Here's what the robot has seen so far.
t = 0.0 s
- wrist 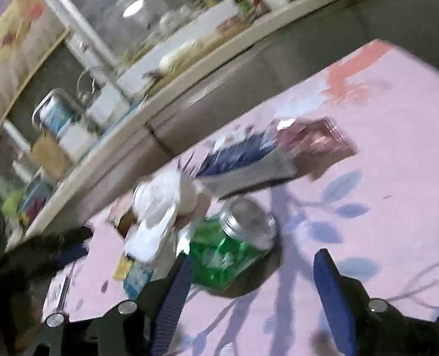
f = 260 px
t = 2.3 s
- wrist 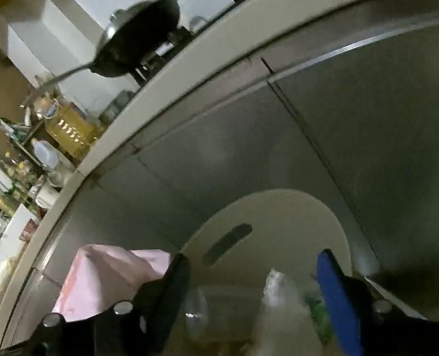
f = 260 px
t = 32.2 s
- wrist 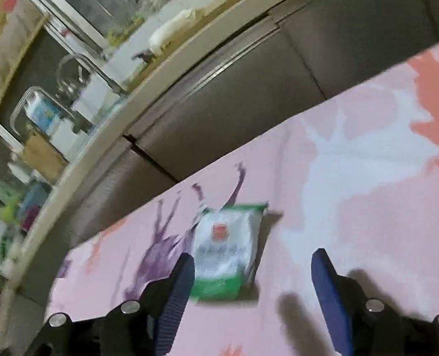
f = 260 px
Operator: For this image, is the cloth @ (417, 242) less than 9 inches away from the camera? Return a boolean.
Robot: true
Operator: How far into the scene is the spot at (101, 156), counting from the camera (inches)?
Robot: 21.2 inches
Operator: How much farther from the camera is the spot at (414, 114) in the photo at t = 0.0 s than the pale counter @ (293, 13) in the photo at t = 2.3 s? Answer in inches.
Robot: 1.7 inches
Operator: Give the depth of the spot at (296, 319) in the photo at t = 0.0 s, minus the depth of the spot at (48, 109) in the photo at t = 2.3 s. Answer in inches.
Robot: -26.9 inches
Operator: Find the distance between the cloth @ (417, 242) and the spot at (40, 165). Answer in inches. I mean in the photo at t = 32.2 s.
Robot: 56.2 inches
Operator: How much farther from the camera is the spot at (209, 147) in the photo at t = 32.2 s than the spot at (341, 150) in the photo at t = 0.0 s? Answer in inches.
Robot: 11.2 inches
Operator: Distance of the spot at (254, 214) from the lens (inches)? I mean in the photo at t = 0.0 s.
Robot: 8.7 inches
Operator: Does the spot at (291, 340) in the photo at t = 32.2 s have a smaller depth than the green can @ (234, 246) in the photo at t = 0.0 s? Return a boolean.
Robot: true
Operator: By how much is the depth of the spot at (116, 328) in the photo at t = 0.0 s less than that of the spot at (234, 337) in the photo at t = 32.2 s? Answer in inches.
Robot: 3.6 inches
